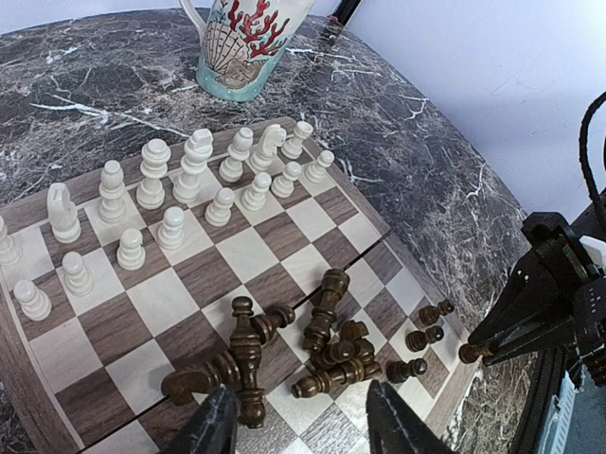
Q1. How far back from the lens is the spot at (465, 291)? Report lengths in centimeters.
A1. Depth: 31.6 cm.

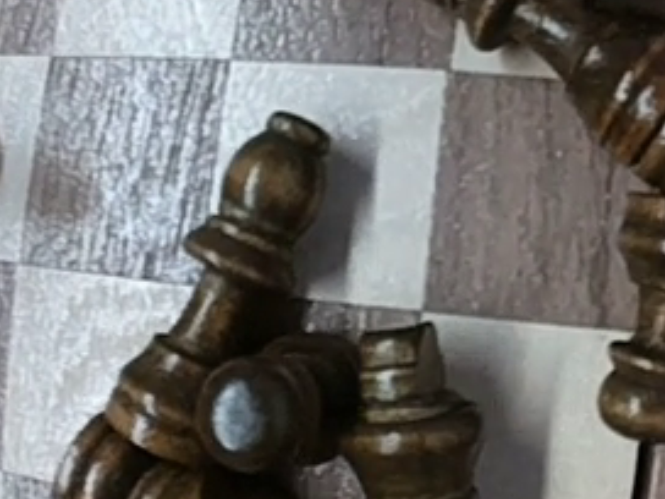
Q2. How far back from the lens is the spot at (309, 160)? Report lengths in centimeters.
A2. Depth: 9.7 cm.

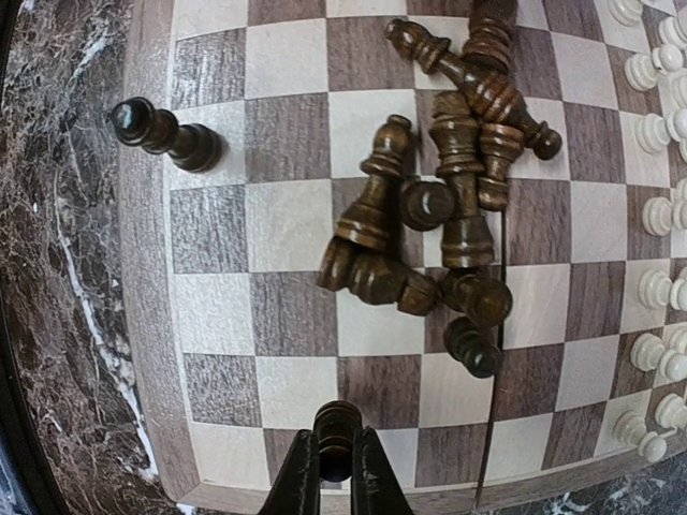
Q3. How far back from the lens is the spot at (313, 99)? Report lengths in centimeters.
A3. Depth: 11.8 cm.

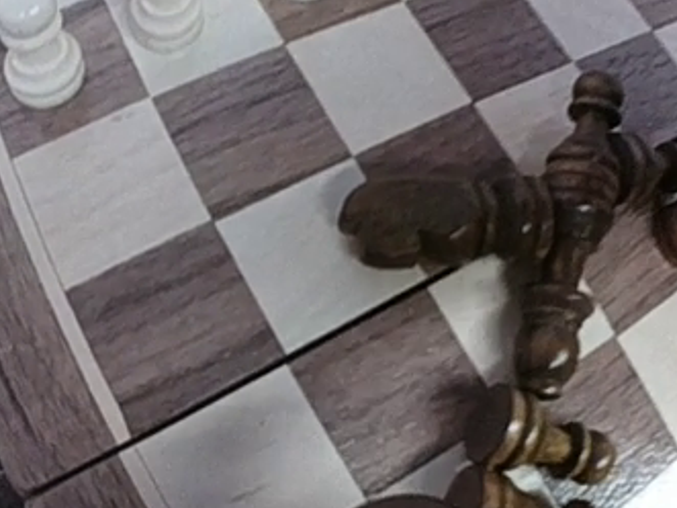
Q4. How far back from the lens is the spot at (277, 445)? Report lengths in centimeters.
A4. Depth: 12.0 cm.

